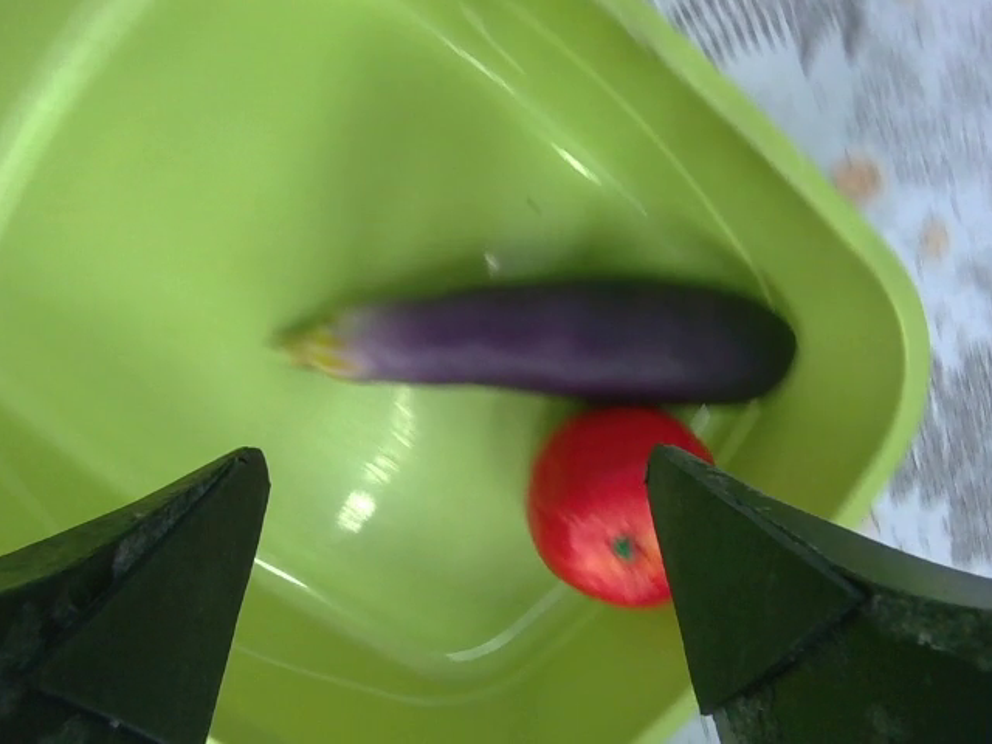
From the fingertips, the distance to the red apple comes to 10.0 centimeters.
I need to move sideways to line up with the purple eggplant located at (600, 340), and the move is 5.2 centimeters to the right.
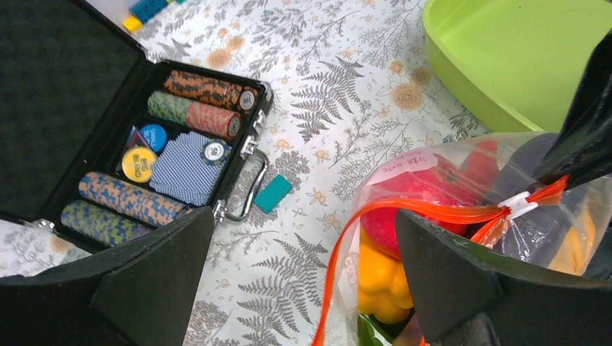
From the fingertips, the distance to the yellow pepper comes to 11.2 centimeters.
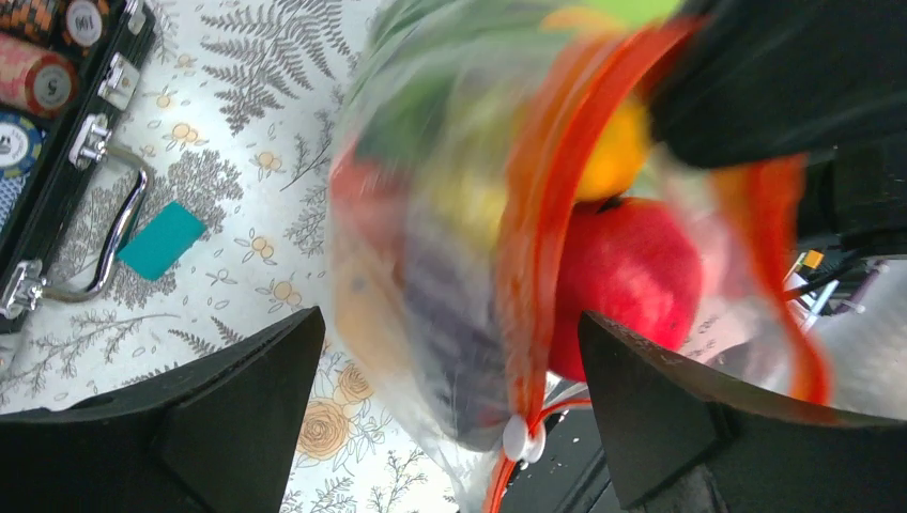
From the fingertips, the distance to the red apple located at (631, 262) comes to 6.0 centimeters.
